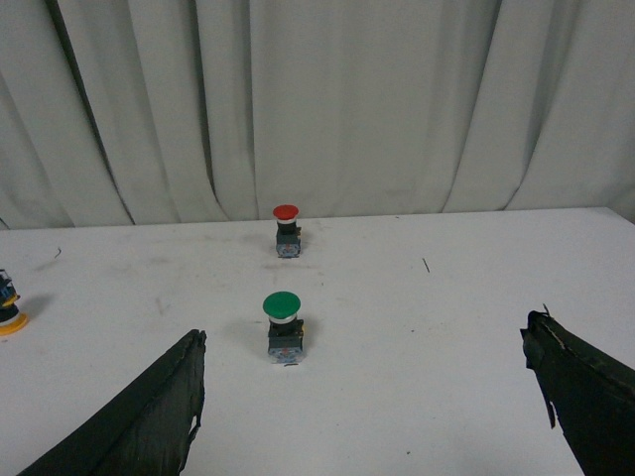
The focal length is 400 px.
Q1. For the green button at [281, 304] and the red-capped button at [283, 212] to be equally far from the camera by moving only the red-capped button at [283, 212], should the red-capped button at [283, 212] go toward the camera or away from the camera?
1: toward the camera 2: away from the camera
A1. 1: toward the camera

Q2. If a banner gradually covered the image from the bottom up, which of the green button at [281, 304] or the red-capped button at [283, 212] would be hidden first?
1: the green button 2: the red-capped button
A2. 1: the green button

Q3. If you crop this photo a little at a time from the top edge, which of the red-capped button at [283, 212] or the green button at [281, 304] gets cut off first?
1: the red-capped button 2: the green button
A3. 1: the red-capped button

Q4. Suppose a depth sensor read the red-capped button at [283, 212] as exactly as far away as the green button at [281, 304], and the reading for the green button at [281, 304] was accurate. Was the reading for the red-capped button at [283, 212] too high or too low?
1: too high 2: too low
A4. 2: too low

